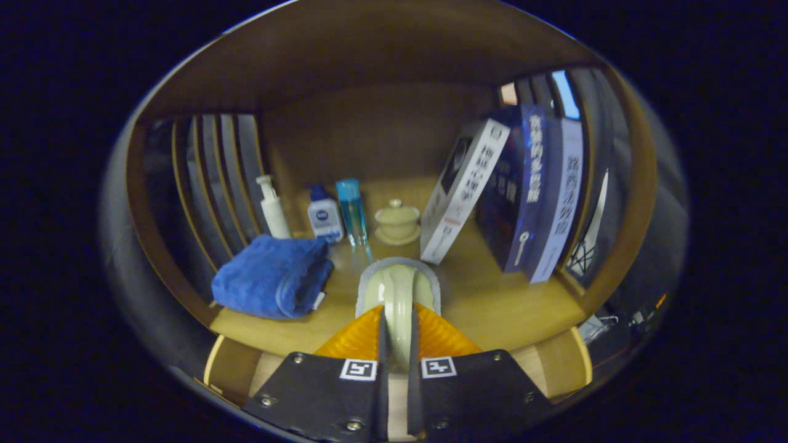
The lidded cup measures 8 cm across.
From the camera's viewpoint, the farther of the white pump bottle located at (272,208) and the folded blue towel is the white pump bottle.
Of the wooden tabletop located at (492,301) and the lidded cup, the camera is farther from the lidded cup.
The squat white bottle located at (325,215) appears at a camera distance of 37 cm.
